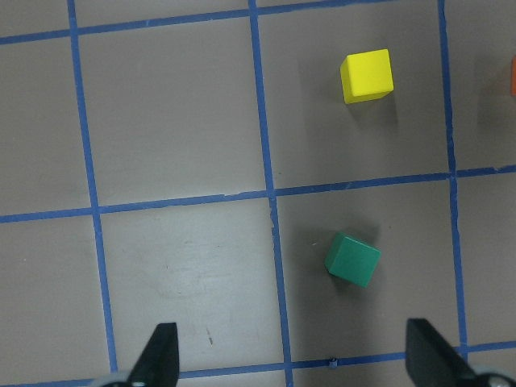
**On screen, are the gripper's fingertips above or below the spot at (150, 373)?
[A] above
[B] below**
A

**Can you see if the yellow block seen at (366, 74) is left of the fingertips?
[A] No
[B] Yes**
A

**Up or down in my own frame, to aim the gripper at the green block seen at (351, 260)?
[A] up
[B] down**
B

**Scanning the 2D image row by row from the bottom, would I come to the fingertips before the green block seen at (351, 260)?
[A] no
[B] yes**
B

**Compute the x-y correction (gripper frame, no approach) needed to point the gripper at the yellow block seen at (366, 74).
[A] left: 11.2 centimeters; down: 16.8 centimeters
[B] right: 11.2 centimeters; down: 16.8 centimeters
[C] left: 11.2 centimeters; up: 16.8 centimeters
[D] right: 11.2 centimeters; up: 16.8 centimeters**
D

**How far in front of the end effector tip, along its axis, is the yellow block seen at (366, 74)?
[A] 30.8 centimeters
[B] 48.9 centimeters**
A

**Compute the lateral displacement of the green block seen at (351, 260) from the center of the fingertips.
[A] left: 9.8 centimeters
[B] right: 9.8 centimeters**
B

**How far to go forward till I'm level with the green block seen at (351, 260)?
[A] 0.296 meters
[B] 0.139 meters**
A

